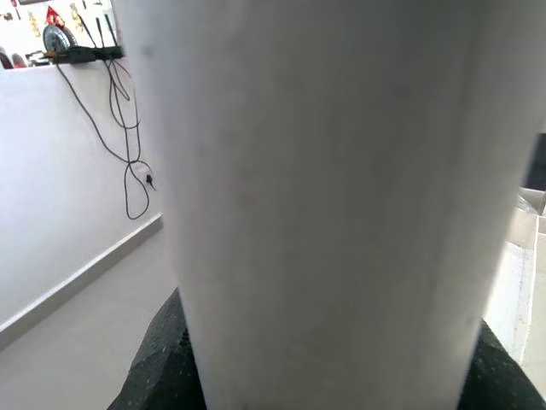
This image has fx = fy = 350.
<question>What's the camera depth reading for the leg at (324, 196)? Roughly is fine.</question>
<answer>About 0.05 metres.</answer>
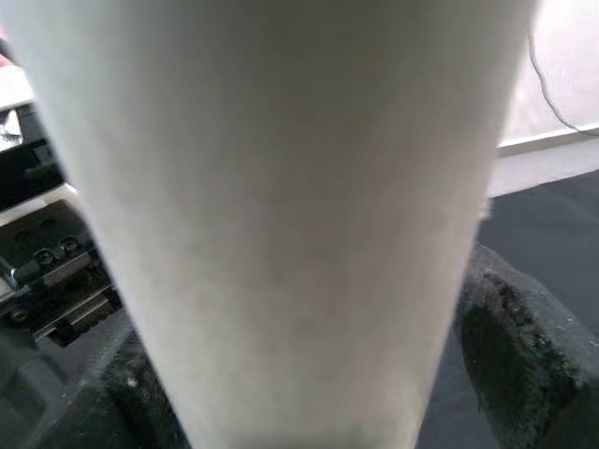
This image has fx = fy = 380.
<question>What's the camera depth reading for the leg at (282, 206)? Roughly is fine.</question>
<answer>About 0.04 metres.</answer>
